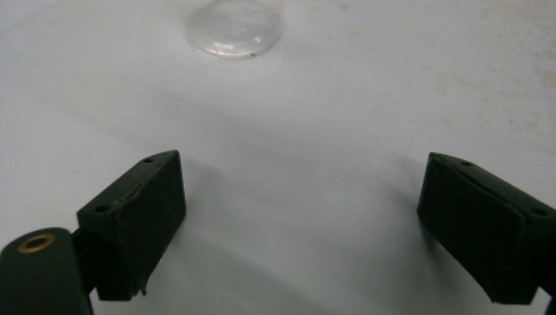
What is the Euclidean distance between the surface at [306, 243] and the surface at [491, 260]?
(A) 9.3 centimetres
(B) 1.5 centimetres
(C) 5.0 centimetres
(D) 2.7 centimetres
C
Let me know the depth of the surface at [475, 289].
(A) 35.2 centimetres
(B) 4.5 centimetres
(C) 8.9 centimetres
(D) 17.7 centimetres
C
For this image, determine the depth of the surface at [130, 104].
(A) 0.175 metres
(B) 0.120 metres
B
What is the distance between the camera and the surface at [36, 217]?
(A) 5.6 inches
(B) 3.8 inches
B
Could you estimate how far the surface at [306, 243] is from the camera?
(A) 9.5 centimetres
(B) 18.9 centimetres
A
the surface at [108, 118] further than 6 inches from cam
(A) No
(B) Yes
A
